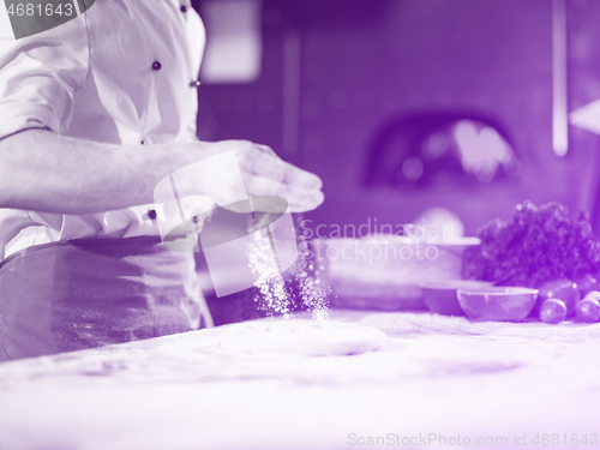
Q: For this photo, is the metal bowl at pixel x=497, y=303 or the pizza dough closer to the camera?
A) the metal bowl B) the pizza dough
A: B
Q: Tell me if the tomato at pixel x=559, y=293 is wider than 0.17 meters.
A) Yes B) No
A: B
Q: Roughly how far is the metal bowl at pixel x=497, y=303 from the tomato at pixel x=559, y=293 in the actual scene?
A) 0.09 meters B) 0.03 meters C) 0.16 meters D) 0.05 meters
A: C
